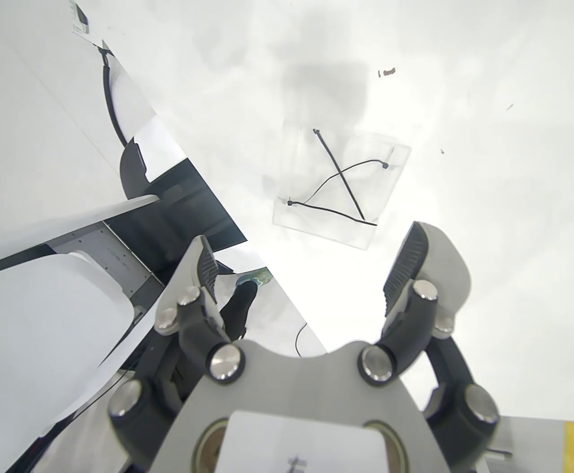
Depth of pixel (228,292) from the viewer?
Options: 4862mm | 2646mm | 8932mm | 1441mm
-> 1441mm
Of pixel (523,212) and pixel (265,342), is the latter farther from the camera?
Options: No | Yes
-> Yes
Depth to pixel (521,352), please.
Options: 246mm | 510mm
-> 246mm
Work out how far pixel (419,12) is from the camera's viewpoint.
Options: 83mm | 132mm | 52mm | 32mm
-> 132mm
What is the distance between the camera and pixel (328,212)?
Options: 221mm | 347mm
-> 221mm
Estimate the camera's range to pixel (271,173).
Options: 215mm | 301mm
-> 215mm
